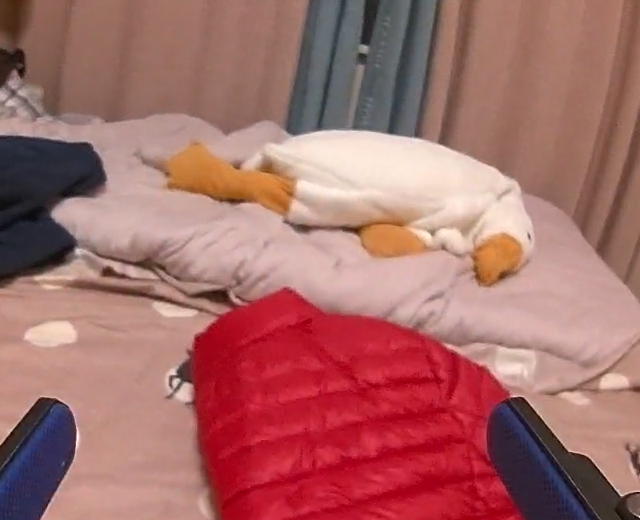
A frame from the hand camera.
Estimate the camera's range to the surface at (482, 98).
~136.6 cm
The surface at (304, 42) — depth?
~137.8 cm
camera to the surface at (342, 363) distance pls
~42.2 cm
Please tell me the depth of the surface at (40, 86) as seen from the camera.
~144.8 cm
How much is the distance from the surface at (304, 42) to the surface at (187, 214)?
~82.1 cm
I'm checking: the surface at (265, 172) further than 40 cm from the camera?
yes
